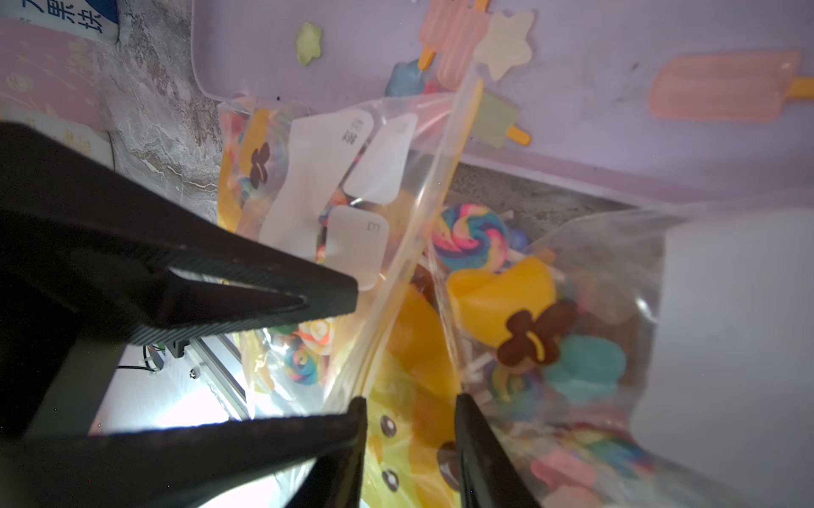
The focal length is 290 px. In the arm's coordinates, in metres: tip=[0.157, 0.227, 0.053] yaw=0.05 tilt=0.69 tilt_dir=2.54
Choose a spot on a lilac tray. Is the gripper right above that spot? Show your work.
Lilac tray: pixel (603, 45)
Where the gripper would land: (416, 404)
Gap right in the picture ~ 0.050 m
Gap up in the picture ~ 0.113 m
Picture right, in the arm's axes = (cos(yaw), sin(yaw)) = (cos(0.05), sin(0.05)) = (0.999, 0.050)
Picture up, in the arm's axes = (-sin(yaw), cos(yaw)) = (-0.050, 0.999)
Move = gap right * picture right + gap up * picture up = 0.050 * (0.999, 0.050) + 0.113 * (-0.050, 0.999) = (0.044, 0.115) m
New position = tip + move = (0.157, 0.227) + (0.044, 0.115) = (0.201, 0.342) m
Distance to move = sqrt(0.044**2 + 0.115**2) = 0.123 m
Lined up (within 0.02 m)? 0.123 >= 0.02, so no
